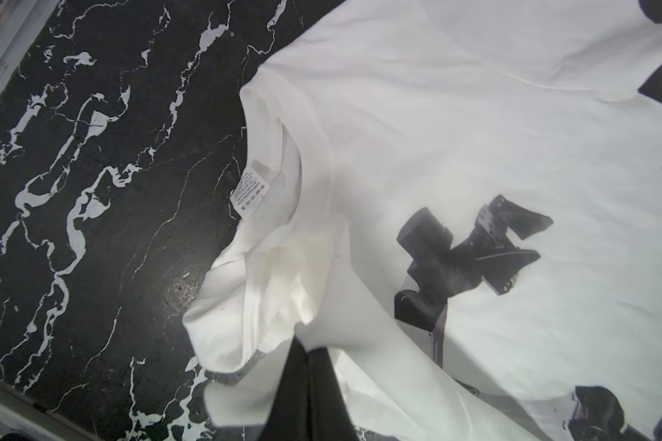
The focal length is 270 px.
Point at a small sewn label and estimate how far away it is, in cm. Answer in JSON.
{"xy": [251, 190], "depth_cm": 20.0}
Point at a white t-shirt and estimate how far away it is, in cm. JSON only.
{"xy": [456, 92], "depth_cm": 22.7}
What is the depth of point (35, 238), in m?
0.21
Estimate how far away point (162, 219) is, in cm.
21.5
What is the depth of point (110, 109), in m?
0.21
